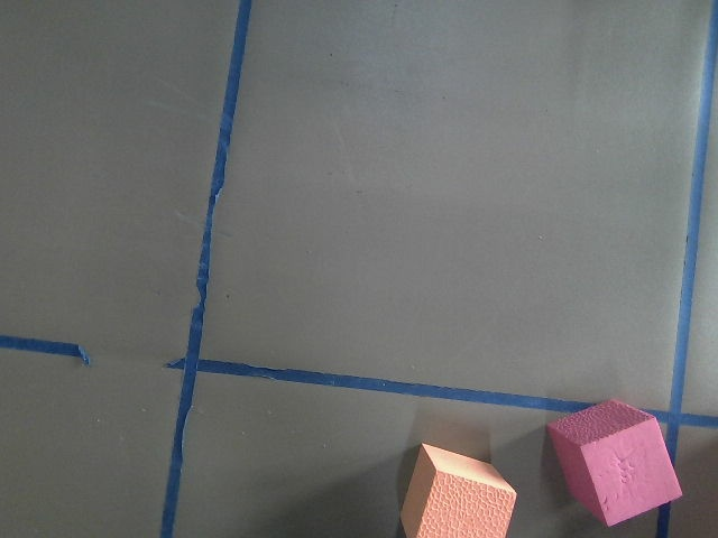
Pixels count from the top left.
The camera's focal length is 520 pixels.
Tell me the distance between the camera and pixel (681, 416). In centimetres, please.
It's about 43.0 cm away.
If I'm looking through this camera, how far away is pixel (387, 222)? In centimetres, please.
I'd say 42.5 cm.
How far is pixel (414, 501) located from pixel (135, 70)? In centimetres, please.
The distance is about 40.4 cm.
Is pixel (700, 114) less than 30 cm out from the lens? (yes/no)
no
Measure pixel (387, 222) to pixel (607, 209), straight line. In centimetres, please.
Around 18.5 cm, point to point.
depth from camera for pixel (414, 501)
In centimetres, please.
I'd say 39.0 cm.
what depth is pixel (356, 71) at
In centimetres, please.
Depth: 42.8 cm.
